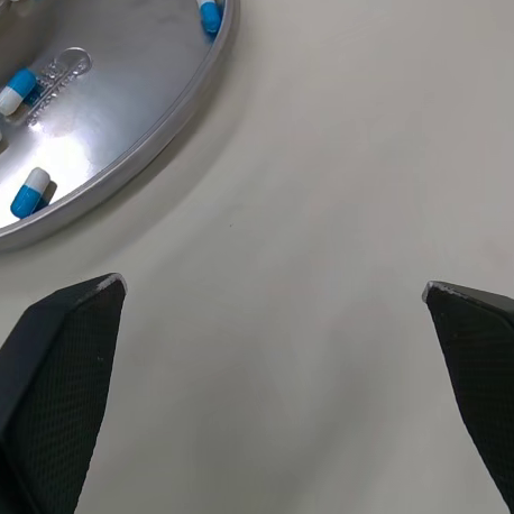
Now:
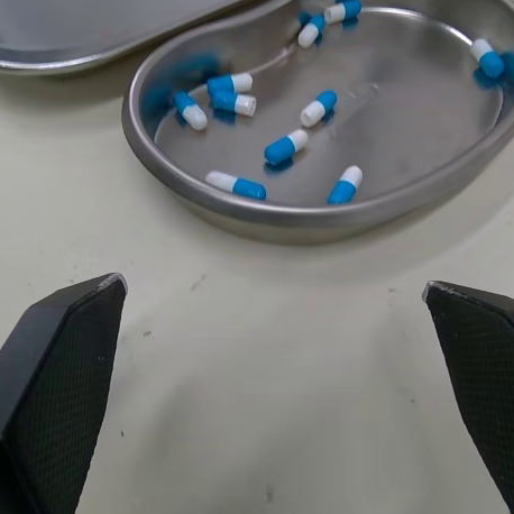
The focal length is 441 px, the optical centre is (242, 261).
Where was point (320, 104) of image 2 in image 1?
[12, 91]
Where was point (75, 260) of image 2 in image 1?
out of view
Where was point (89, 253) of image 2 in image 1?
out of view
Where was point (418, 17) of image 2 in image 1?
out of view
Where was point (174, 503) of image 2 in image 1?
out of view
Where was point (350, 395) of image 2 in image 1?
hidden
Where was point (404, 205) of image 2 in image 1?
[51, 225]
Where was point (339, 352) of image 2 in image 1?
hidden
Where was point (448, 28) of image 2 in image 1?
out of view
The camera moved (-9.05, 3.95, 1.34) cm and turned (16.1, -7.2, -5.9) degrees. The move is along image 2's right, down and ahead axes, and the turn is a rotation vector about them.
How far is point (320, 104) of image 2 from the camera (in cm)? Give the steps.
In image 1: (12, 91)
Lens distortion: small
Without the rotation = (12, 91) rotated by (-16.1, 7.2, 5.9) degrees = (101, 210)
Parallax in x = 101 - 320 = -219 px
Pixels from centre = 101 - 242 = -141 px
Depth = (focal length * move right - pixels from centre * move ahead) / parallax = (441 * (-9.05) - (-141) * 1.34) / (-219) = (-3991.05 - (-188.94)) / (-219) = -3802.11 / (-219) = 17.4 cm
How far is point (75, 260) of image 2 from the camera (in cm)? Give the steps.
In image 1: out of view, so can't triangulate
Depth: about 14.5 cm
